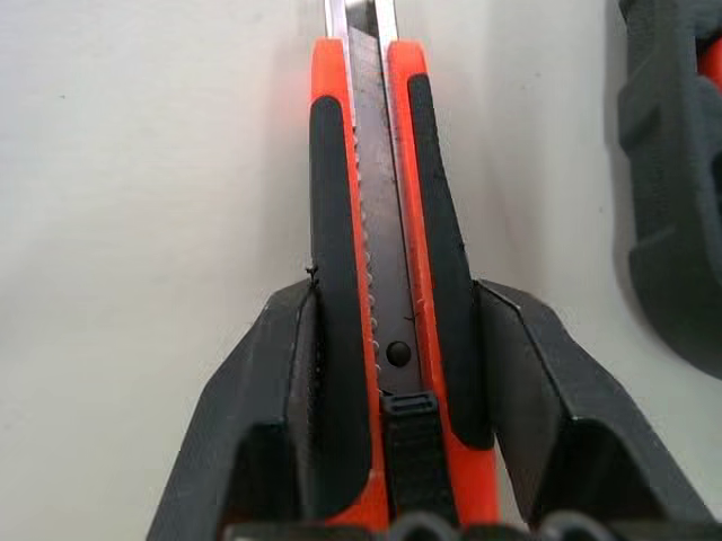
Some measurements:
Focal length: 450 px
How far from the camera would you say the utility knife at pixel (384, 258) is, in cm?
The utility knife at pixel (384, 258) sits about 9.6 centimetres away.
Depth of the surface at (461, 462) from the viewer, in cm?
Roughly 7.8 centimetres from the viewpoint.
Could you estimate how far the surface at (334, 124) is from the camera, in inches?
It's roughly 3.8 inches from the lens.
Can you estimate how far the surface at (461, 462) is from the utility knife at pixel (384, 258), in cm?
Close to 4.2 centimetres.
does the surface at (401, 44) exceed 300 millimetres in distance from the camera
no
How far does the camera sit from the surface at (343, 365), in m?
Looks like 0.079 metres.
